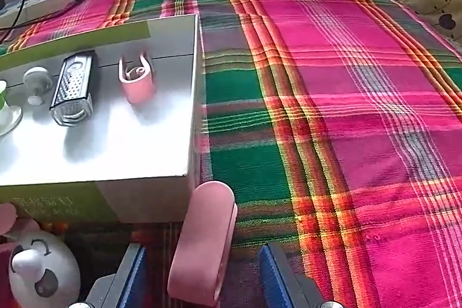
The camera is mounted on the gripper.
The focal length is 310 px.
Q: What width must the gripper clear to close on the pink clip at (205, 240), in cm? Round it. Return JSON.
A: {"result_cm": 2}
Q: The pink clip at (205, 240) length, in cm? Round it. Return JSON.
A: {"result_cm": 5}
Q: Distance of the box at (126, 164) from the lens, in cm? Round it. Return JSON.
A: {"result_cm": 17}
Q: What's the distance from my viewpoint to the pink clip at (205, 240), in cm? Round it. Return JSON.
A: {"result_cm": 11}
